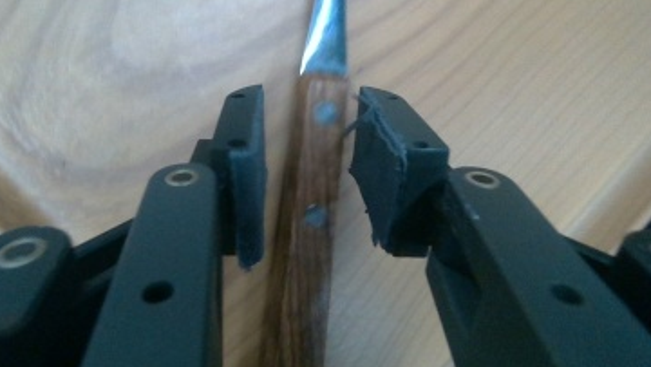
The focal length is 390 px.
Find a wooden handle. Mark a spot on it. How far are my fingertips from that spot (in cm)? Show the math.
Where the fingertips would meet: pixel (301, 140), depth ≈ 10.8 cm
Wooden handle: pixel (293, 349), depth ≈ 10.5 cm
Ahead = object depth − fingertip depth = 10.5 − 10.8 = -0.3 cm
Right of the fingertips ≈ -0.2 cm
Down from the fingertips ≈ 5.6 cm
Distance = √(ahead² + right² + down²) = √((-0.3)² + (-0.2)² + 5.6²) = 5.6 cm
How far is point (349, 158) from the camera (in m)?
0.109
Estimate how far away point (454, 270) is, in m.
0.077
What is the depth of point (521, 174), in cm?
12.8
